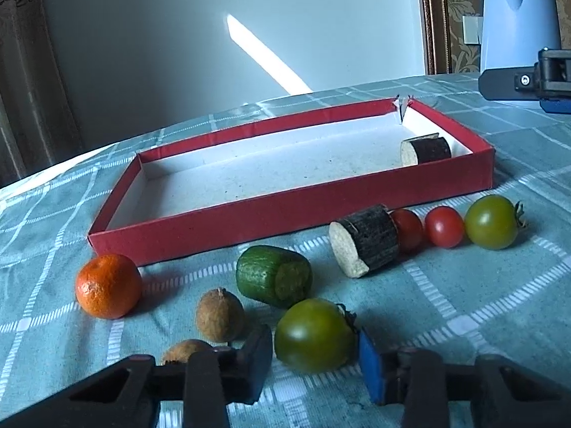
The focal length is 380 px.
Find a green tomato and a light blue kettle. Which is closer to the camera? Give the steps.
Green tomato: pixel (315, 335), depth ≈ 14.8 cm
Light blue kettle: pixel (521, 18), depth ≈ 42.7 cm
Depths: 14.8 < 42.7
Closer: green tomato
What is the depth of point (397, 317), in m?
0.185
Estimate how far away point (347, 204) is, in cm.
25.6
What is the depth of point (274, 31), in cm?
101.1
